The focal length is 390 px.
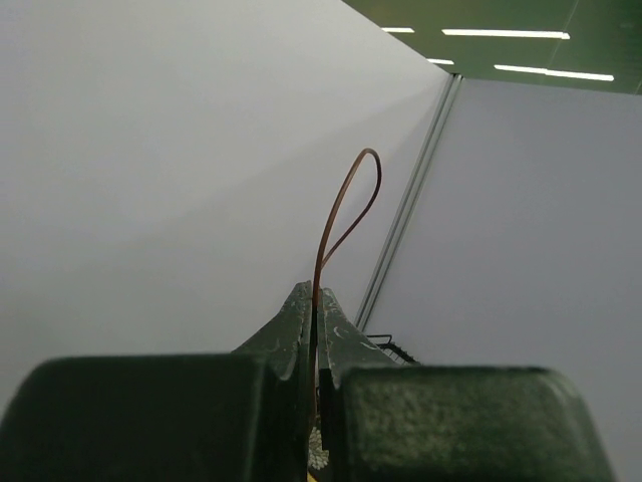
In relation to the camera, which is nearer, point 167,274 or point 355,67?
point 167,274

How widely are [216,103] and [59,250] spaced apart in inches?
13.03

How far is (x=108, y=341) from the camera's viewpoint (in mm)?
695

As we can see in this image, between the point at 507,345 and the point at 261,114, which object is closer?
the point at 261,114

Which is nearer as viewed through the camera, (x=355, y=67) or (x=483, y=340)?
(x=355, y=67)

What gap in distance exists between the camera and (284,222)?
832 millimetres

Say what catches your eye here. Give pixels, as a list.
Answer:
- brown cable (346, 206)

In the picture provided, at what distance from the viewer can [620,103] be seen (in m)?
0.735

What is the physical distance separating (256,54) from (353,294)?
0.670 m

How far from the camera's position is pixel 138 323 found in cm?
71.8

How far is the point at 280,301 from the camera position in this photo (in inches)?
36.67

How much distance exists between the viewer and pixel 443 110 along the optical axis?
98.7 centimetres

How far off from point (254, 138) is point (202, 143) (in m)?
0.098

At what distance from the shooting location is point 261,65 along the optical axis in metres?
0.660

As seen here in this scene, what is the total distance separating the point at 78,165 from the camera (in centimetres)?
55.4

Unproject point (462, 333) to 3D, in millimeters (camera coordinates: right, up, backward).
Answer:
(337, -214, -934)

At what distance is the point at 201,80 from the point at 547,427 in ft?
2.205

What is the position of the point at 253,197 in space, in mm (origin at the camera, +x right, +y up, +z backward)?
(-134, 92, -758)
